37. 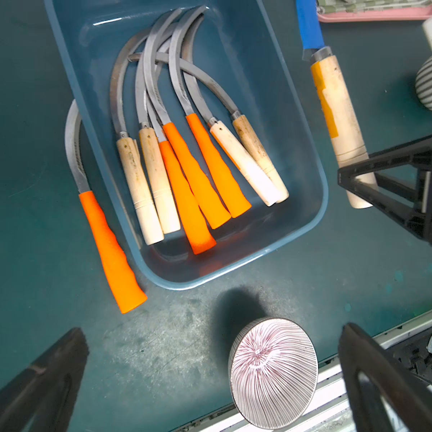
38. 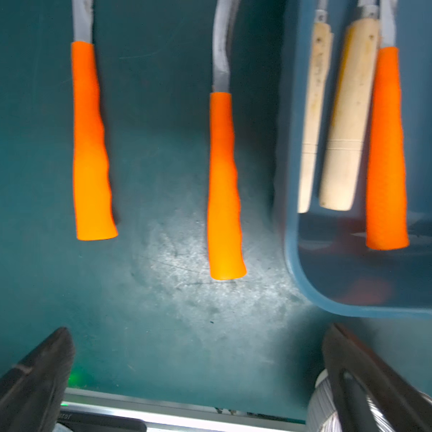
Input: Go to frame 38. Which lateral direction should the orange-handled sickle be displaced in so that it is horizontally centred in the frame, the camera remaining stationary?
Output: left
